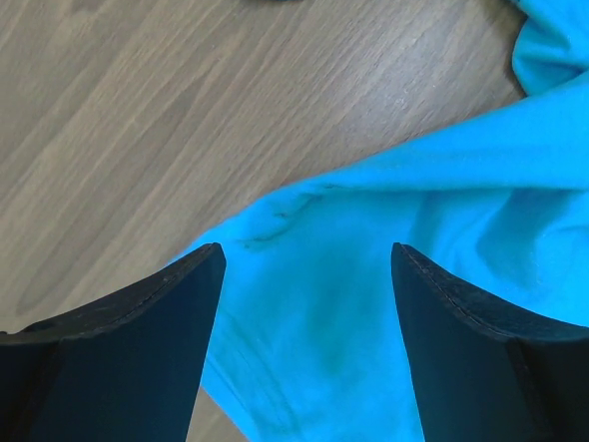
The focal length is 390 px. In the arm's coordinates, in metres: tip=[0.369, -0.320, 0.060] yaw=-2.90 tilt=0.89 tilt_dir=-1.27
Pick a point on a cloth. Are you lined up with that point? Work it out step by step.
Cloth: at (517, 197)
Spot straight below the gripper: (316, 241)
Error right in the image ≈ 0.087 m
Error up in the image ≈ 0.020 m
Image right, in the arm's axes = (cos(yaw), sin(yaw)) = (cos(-2.90), sin(-2.90)) = (-0.971, -0.239)
Image up, in the arm's axes = (-sin(yaw), cos(yaw)) = (0.239, -0.971)
Move = error right * image right + error up * image up = 0.087 * (-0.971, -0.239) + 0.020 * (0.239, -0.971) = (-0.080, -0.040) m
Target = tip + move = (0.369, -0.320) + (-0.080, -0.040) = (0.289, -0.360) m
Length of the move = sqrt((-0.080)^2 + (-0.040)^2) = 0.089 m
Lined up (within 0.02 m)? 0.089 >= 0.02, so no
